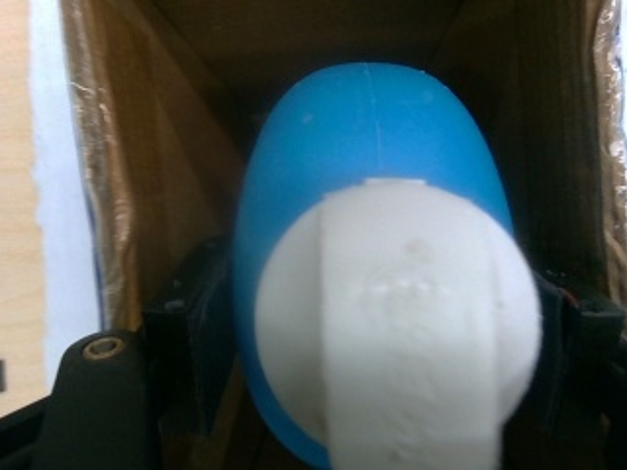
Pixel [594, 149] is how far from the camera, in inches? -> 3.0 in.
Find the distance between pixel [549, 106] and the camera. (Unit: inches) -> 3.5 in.
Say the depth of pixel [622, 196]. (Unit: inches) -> 2.9 in.
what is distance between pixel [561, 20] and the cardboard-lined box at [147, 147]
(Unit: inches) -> 3.5 in.
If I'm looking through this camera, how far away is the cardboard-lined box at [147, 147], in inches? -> 3.8 in.
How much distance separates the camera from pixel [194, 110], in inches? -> 4.6 in.
